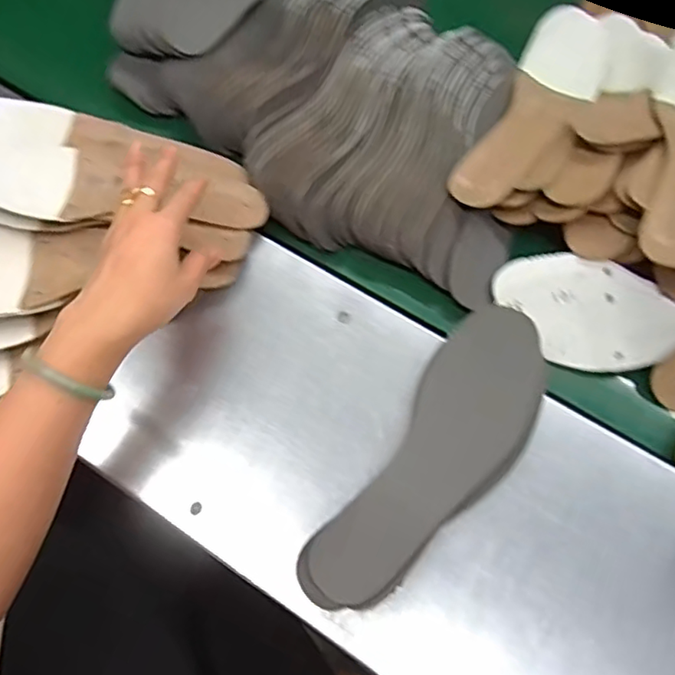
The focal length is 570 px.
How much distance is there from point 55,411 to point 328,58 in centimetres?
44.0

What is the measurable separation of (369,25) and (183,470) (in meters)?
0.463

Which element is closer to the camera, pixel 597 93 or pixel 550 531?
pixel 550 531

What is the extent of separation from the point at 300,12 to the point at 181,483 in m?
0.485

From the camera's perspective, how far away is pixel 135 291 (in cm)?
37.7

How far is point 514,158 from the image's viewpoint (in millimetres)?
539

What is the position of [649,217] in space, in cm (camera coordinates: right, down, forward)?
(25.4, -9.7, 47.1)

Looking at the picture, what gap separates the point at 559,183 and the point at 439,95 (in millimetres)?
146

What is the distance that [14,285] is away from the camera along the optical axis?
0.441 meters

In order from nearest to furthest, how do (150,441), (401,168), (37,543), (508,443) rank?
(37,543)
(508,443)
(150,441)
(401,168)

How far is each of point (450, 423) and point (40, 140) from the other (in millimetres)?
422

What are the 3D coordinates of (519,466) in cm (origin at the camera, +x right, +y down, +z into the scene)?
(14.1, 10.0, 44.4)

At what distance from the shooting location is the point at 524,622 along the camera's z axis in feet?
1.315

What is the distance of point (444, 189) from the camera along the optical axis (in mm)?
537

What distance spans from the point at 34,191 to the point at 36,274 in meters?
0.071

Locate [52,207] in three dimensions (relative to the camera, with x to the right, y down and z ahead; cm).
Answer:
(-23.2, -10.6, 46.6)

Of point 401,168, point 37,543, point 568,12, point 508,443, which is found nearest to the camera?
point 37,543

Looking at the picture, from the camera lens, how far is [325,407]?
463mm

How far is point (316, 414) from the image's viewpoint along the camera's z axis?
1.509 ft

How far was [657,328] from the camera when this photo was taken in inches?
19.25

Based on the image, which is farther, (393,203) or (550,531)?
(393,203)

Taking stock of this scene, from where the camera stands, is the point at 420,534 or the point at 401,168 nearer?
the point at 420,534

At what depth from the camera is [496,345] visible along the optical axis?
447 millimetres
